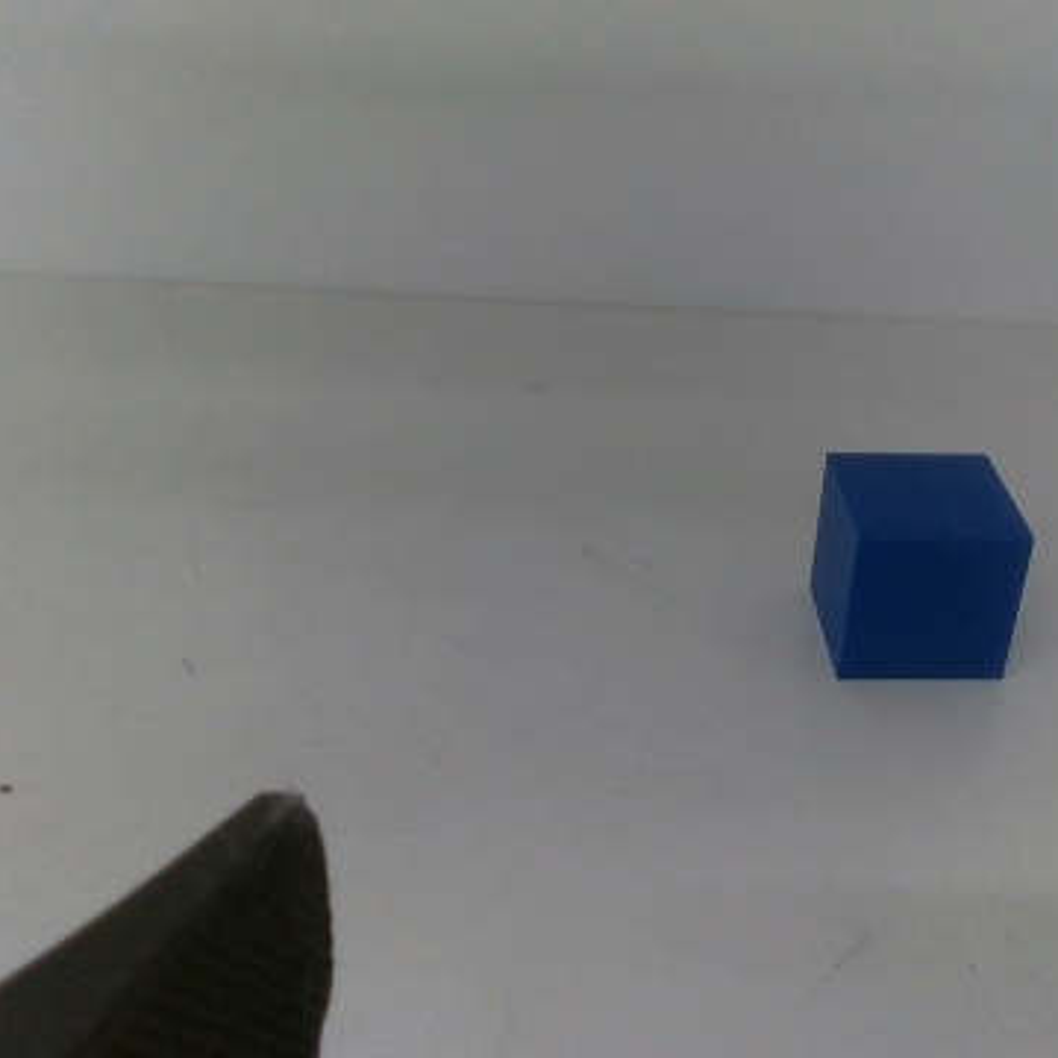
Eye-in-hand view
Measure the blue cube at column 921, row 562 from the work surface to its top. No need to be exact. Roughly 57 millimeters.
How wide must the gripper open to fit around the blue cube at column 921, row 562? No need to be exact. Roughly 65 millimeters.
